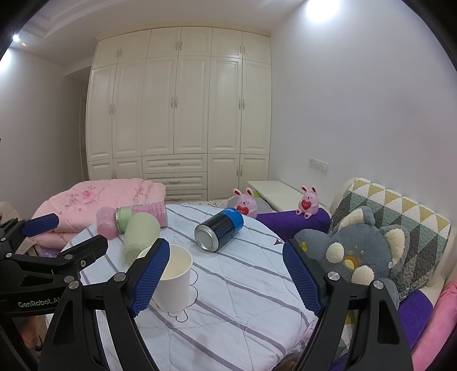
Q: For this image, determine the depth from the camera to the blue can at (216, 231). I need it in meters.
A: About 0.344 meters.
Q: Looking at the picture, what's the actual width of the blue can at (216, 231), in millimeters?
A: About 62 millimeters.
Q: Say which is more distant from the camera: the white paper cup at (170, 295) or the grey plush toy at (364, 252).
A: The grey plush toy.
